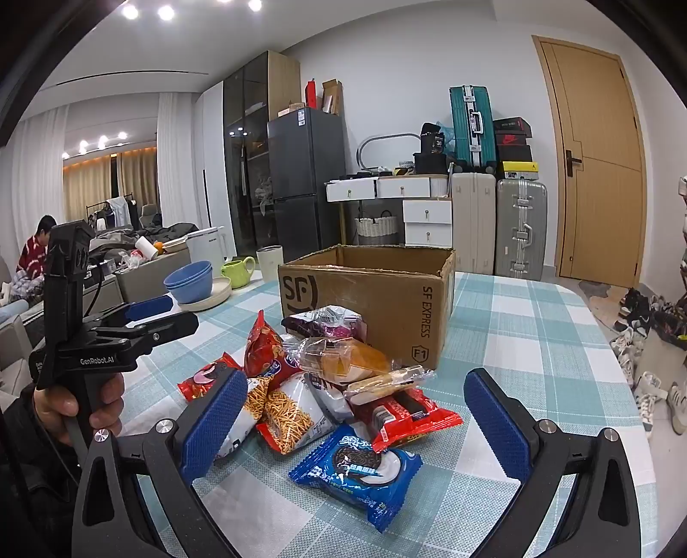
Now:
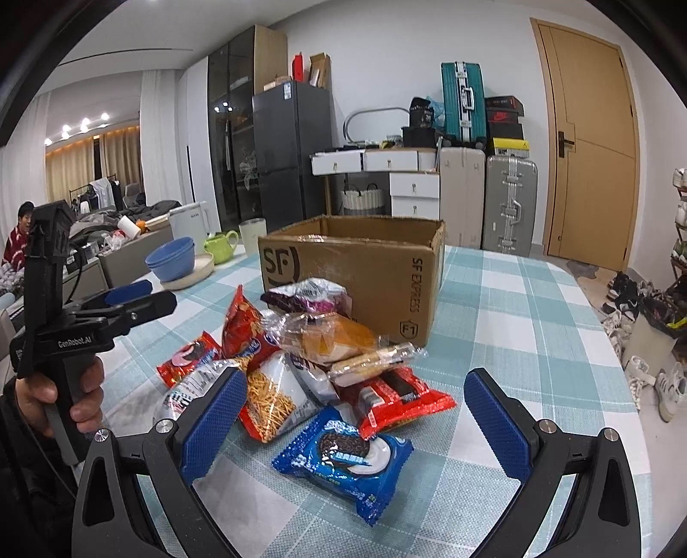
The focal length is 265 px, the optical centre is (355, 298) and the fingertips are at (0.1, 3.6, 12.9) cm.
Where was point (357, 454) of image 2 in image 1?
[370, 466]
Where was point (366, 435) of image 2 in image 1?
[378, 448]
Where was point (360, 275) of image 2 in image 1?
[374, 303]
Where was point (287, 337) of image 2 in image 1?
[307, 359]
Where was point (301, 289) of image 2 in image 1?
[319, 315]
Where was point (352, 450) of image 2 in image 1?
[365, 463]
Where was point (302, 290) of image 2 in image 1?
[320, 316]
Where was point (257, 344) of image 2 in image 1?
[278, 365]
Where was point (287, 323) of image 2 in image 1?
[306, 346]
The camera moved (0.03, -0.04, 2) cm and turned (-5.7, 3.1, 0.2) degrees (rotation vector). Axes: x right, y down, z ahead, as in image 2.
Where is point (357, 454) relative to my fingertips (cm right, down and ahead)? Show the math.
In image 1: (370, 466)
Lens distortion: too large to triangulate
Depth by eye ≈ 16.0 cm
Right of the camera ≈ 0.1 cm
Down from the camera ≈ 10.8 cm
Offset = (right, down, depth) − fingertips = (0.1, 10.8, 16.0) − (0.1, 3.6, 12.9) = (0.0, 7.2, 3.1) cm
Between the fingers? no
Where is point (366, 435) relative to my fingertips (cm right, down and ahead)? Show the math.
In image 1: (378, 448)
Lens distortion: too large to triangulate
Depth by eye ≈ 17.1 cm
Right of the camera ≈ 0.8 cm
Down from the camera ≈ 9.7 cm
Offset = (right, down, depth) − fingertips = (0.8, 9.7, 17.1) − (0.1, 3.6, 12.9) = (0.7, 6.1, 4.2) cm
Between the fingers? no
